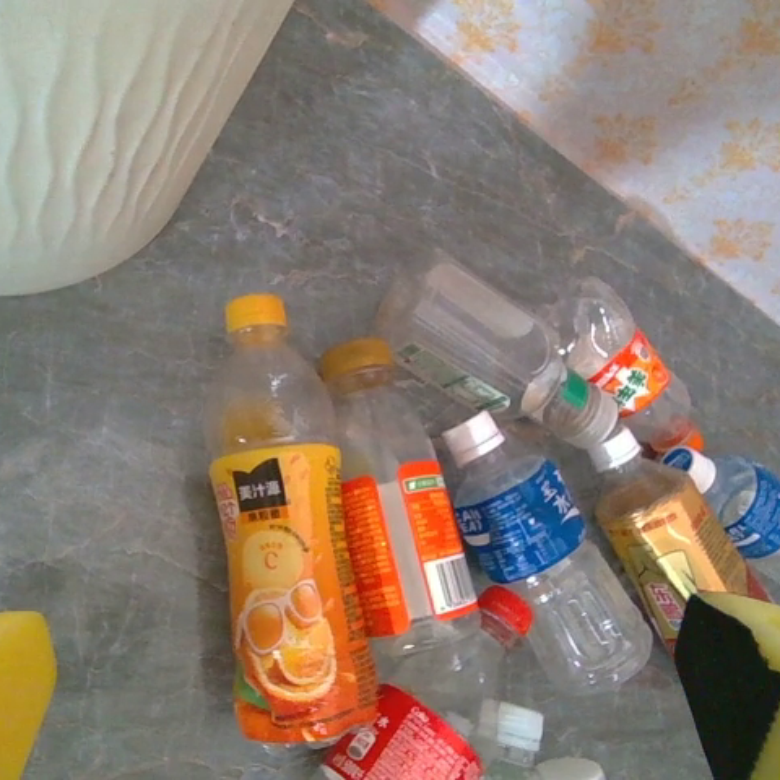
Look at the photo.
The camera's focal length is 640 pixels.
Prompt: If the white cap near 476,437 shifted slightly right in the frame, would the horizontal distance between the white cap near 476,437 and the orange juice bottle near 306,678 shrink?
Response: no

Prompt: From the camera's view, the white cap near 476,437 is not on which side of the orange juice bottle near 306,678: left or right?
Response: left

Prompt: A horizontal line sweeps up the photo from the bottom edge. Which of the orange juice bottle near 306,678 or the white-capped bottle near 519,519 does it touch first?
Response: the orange juice bottle

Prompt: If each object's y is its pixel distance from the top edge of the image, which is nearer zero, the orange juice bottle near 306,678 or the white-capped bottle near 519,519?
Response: the white-capped bottle

